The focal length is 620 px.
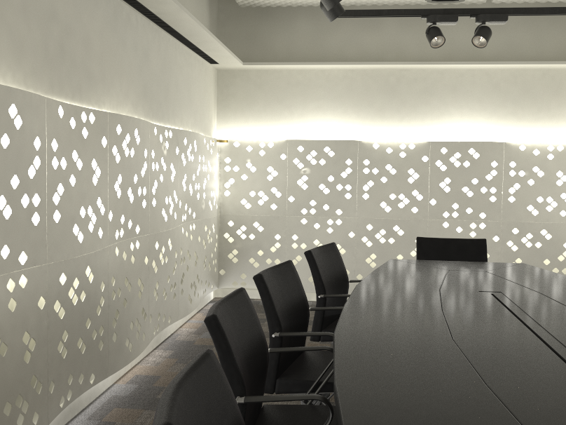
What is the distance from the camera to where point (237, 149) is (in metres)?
5.36

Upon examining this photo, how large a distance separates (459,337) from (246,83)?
4005 millimetres

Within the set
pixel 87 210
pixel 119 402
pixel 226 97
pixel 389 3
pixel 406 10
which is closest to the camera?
pixel 87 210

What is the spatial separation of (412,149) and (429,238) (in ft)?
5.23

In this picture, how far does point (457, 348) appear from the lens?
1.71m

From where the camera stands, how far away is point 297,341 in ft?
8.46

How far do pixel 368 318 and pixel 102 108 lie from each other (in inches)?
70.5

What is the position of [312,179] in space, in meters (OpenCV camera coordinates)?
(0.25, -0.28, 5.29)

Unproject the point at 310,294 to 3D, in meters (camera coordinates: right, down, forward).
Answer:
(0.24, 0.72, 5.49)

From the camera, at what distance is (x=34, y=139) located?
7.64 feet

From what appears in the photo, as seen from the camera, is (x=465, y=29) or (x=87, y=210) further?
(x=465, y=29)

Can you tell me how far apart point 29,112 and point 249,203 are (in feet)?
10.3

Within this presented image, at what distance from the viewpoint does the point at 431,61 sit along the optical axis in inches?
206

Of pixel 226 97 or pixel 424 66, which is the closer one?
pixel 424 66

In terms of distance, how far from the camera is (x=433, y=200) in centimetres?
531

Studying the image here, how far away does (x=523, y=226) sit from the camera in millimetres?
5078

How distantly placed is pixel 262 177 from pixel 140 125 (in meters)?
2.04

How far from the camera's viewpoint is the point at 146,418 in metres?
2.86

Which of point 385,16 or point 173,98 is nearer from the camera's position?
point 385,16

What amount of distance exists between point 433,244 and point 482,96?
2027mm

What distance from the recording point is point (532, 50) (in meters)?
5.13

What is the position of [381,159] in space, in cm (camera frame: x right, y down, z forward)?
(83, -44, 521)

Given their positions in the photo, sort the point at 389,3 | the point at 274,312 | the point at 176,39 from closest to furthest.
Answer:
the point at 274,312 → the point at 176,39 → the point at 389,3
